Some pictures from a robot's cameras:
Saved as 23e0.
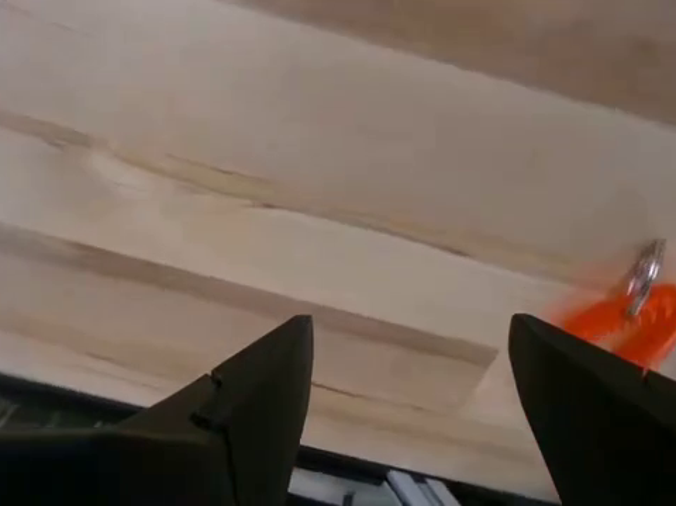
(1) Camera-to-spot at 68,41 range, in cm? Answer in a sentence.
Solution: From the viewpoint of this photo, the spot at 68,41 is 12.5 cm away.
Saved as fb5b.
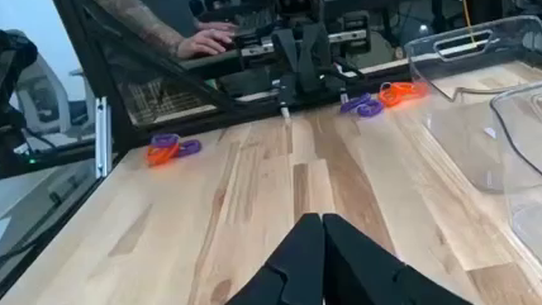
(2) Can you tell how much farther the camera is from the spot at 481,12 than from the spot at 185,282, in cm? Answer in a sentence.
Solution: The difference in camera distance, the spot at 481,12 minus the spot at 185,282, is 186.3 cm.
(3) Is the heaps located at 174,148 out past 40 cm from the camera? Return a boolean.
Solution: True
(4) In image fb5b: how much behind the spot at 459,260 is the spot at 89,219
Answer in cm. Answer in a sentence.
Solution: Along the depth axis, the spot at 89,219 lies beyond the spot at 459,260 by 24.7 cm.
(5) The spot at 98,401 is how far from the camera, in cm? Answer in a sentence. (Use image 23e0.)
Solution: Relative to the camera, the spot at 98,401 sits at a depth of 23.6 cm.
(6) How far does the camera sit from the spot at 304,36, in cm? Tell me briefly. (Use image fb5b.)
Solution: The spot at 304,36 sits 55.1 cm from the camera.
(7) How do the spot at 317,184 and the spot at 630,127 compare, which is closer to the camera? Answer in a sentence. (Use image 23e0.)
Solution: Comparing the spot at 317,184 and the spot at 630,127, the smaller distance from the camera belongs to the spot at 630,127.
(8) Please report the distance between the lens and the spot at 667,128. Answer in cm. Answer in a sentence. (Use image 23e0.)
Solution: Looking through the camera, the spot at 667,128 is about 10.4 cm away.
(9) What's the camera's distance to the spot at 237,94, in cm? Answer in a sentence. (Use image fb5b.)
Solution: Measured from the camera, the spot at 237,94 is 80.5 cm away.
